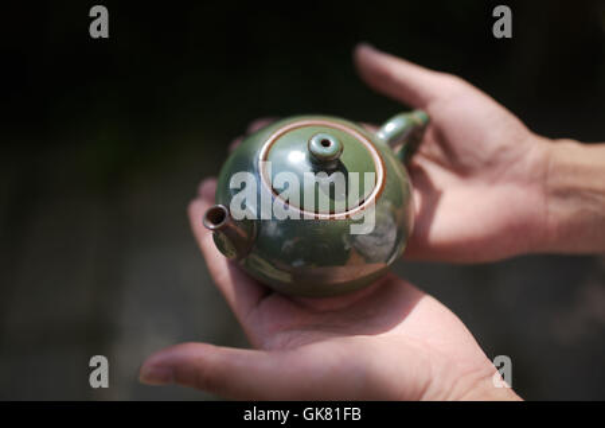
In this image, is the teapot lid narrower than 2.9 cm? Write 1 for yes and 0 for no.
0
What's the actual width across the green glazed teapot? Report lengths in cm. Reply in plain English.
About 8.9 cm, judging by the image.
How far would I have to move to get from the green glazed teapot near column 316, row 202 to the teapot lid near column 321, row 167 in a straight line? Report lengths in cm. Reply in plain English.
Around 1.7 cm, point to point.
What's the depth of the teapot lid in this frame? Report lengths in cm. Reply in plain English.
The depth is 36.3 cm.
